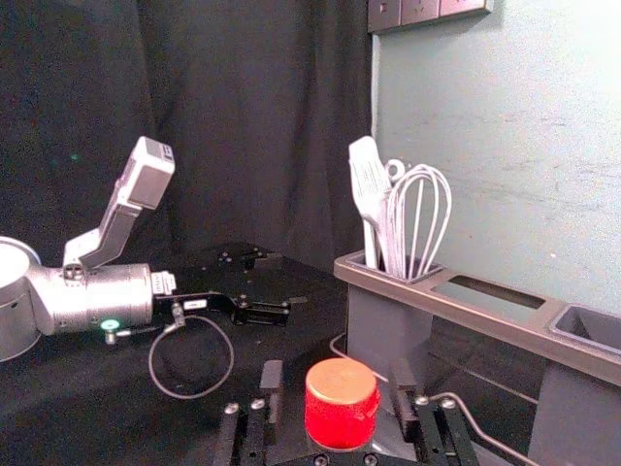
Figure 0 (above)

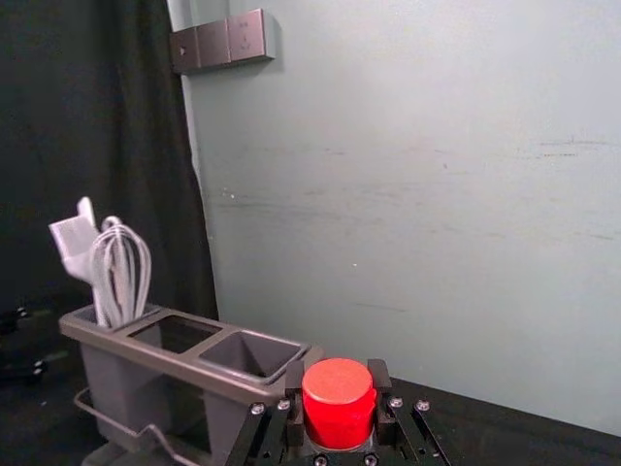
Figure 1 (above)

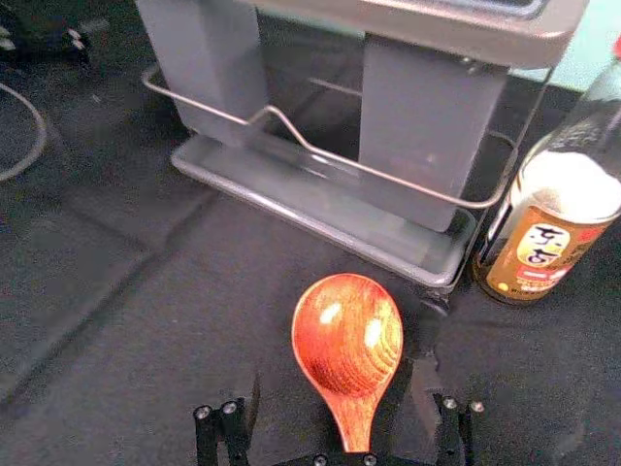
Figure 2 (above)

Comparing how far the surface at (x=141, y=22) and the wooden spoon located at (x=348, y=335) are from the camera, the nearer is the wooden spoon located at (x=348, y=335).
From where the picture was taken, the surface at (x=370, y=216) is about 274 mm away.
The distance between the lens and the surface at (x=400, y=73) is 162 mm.
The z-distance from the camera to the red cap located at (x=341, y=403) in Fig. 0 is 136 mm.
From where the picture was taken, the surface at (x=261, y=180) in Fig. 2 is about 302 mm away.
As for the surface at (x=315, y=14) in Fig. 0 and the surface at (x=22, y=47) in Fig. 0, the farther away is the surface at (x=315, y=14) in Fig. 0.
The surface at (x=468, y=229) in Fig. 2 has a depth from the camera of 248 mm.
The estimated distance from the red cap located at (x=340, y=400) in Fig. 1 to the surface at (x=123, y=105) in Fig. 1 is 903 mm.
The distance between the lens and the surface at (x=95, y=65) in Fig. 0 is 643 mm.
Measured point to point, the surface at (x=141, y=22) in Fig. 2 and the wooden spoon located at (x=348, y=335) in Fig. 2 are 526 mm apart.
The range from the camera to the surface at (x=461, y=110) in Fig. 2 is 159 mm.
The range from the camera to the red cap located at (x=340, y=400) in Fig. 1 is 132 mm.
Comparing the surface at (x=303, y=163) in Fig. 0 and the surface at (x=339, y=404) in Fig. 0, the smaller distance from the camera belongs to the surface at (x=339, y=404) in Fig. 0.
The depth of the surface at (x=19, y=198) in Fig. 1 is 746 mm.
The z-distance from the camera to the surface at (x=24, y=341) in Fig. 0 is 313 mm.
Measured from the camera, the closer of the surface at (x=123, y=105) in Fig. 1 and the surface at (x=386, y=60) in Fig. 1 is the surface at (x=386, y=60) in Fig. 1.
